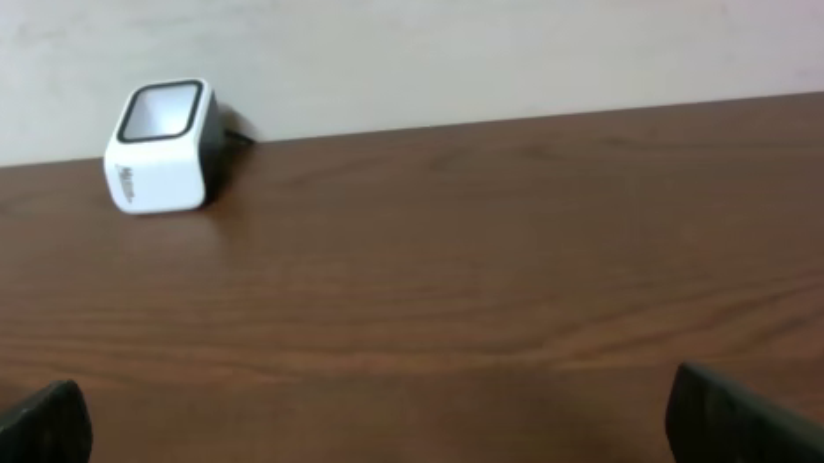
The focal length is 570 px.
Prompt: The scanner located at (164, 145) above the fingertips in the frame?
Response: yes

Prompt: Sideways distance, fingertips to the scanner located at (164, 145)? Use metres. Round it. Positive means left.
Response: 0.17

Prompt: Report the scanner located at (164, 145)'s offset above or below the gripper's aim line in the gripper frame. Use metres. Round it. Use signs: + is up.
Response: -0.07

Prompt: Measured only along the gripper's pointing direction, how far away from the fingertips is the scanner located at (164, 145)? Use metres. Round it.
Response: 0.39

